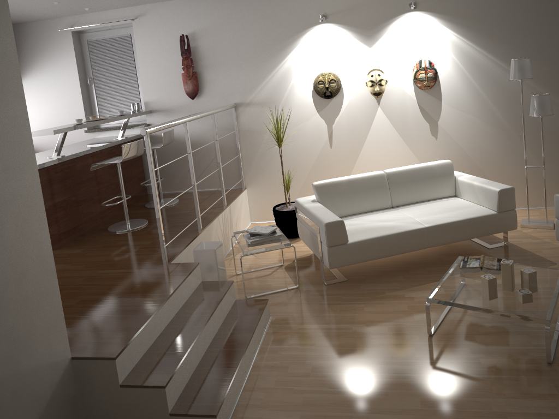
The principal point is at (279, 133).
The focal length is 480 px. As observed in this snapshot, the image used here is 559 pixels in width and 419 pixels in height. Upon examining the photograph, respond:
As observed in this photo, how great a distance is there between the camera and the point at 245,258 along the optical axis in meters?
4.78

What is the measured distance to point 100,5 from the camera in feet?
18.2

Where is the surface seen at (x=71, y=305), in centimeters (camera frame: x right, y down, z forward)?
(-135, 112, 310)

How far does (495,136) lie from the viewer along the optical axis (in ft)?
17.2

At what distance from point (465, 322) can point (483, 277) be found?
432mm

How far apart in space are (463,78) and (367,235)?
232 centimetres

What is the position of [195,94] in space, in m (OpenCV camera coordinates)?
(-1.02, -0.47, 5.76)

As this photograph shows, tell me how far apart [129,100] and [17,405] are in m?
4.44

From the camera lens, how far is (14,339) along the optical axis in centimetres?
212

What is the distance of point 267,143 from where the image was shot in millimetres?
5747

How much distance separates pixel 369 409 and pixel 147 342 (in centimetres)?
128

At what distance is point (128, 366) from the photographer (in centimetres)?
253

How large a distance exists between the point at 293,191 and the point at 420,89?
188cm

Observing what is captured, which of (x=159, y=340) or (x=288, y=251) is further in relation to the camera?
(x=288, y=251)

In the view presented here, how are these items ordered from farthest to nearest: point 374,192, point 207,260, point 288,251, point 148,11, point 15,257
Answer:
1. point 148,11
2. point 288,251
3. point 374,192
4. point 207,260
5. point 15,257

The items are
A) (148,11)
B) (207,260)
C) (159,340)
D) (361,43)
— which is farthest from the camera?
(148,11)

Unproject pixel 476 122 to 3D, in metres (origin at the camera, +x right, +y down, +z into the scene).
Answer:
(2.17, -0.12, 5.25)

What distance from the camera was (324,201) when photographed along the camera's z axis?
4427 mm

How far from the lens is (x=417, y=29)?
5.24 metres

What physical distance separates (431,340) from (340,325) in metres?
0.62

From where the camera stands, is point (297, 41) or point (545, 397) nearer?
point (545, 397)

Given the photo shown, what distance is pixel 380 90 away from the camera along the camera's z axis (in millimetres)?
5304

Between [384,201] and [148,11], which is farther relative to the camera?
[148,11]
